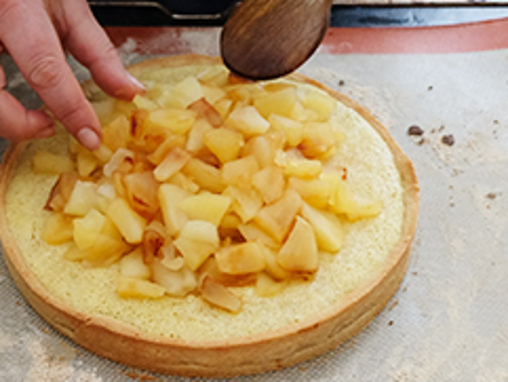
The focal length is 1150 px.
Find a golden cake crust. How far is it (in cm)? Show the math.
Location: (194, 317)
Edges: (17, 283), (409, 245)
Span in pixels = sqrt((409 - 17)^2 + (283 - 245)^2) = 394 px
Actual span ≈ 19.0 cm
Depth = focal length * actual span / span in pixels = 1150 * 19.0 / 394 = 55.5 cm
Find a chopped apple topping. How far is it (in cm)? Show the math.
Location: (205, 191)
Edges: (45, 207), (344, 174)
Span in pixels = sqrt((344 - 45)^2 + (207 - 174)^2) = 301 px
Actual span ≈ 15.0 cm
Depth = focal length * actual span / span in pixels = 1150 * 15.0 / 301 = 57.3 cm
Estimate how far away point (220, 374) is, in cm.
54.9
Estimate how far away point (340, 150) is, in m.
0.617
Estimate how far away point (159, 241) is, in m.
0.560
